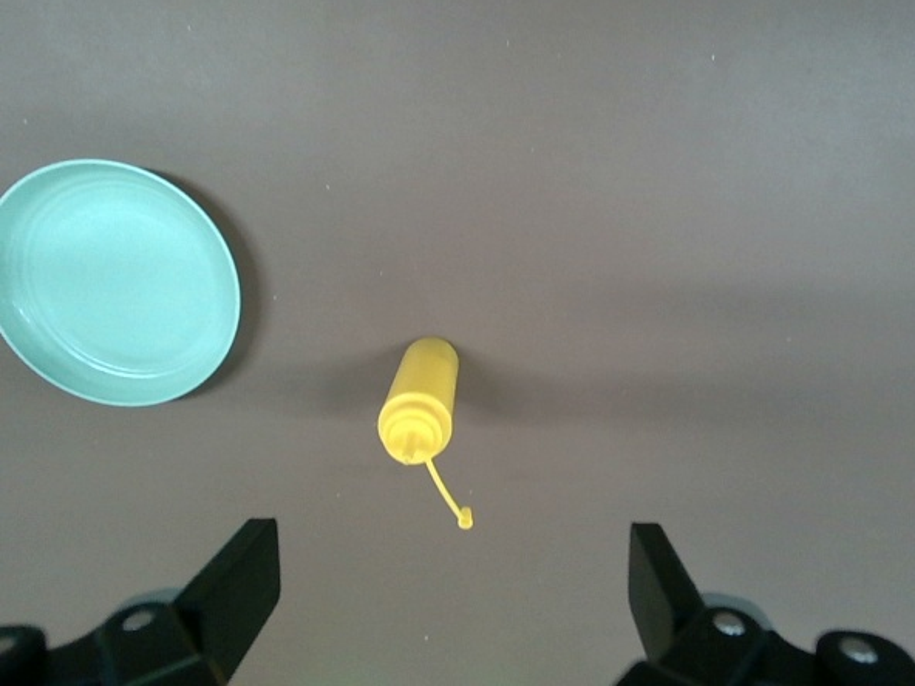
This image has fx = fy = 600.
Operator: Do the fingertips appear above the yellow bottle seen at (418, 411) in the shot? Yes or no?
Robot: No.
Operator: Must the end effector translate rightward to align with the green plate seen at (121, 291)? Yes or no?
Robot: No.
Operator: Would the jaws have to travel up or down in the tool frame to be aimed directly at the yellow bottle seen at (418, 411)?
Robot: down
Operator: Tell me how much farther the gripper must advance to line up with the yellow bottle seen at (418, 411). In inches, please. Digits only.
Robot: 8.2
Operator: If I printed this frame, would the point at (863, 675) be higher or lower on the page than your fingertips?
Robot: Lower.
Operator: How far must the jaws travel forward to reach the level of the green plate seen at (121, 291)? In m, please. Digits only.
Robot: 0.335
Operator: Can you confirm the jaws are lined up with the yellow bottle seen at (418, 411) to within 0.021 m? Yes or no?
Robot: No.
